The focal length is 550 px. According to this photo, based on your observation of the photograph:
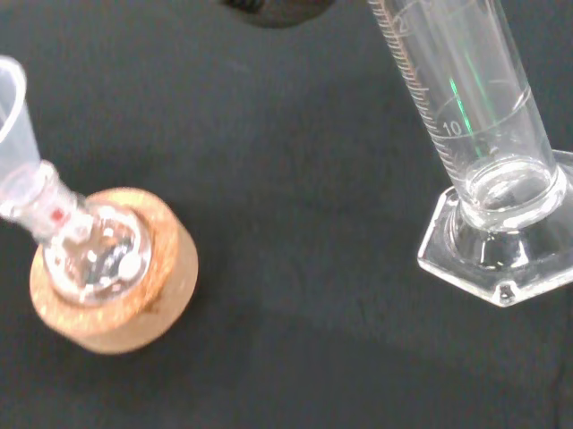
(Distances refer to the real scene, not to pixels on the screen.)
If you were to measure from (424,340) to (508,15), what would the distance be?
0.221 metres

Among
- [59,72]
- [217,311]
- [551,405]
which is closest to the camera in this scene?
[551,405]

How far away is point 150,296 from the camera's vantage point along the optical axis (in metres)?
0.260

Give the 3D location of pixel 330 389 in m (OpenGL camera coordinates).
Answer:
(0.019, -0.080, -0.251)

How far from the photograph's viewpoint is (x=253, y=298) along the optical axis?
282mm

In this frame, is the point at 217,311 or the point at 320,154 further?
the point at 320,154

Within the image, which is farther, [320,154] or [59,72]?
[59,72]

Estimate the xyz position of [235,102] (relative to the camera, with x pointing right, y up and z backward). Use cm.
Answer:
(-3.5, 7.4, -35.8)

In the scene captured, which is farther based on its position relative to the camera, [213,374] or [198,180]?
[198,180]

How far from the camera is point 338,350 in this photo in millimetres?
259

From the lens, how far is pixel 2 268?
32.6 centimetres

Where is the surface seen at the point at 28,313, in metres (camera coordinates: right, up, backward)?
(-0.145, -0.055, -0.306)

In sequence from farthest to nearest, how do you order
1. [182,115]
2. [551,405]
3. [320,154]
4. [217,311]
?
[182,115]
[320,154]
[217,311]
[551,405]

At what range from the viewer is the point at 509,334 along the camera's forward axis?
247 mm

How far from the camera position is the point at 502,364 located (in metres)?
0.241

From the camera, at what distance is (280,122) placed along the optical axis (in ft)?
1.119

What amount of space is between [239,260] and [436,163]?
0.396 ft

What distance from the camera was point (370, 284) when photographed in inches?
10.75

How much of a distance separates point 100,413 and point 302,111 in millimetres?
204

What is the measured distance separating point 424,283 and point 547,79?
0.480ft

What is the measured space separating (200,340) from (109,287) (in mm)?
53

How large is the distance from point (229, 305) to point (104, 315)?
0.061m

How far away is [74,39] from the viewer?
428 millimetres
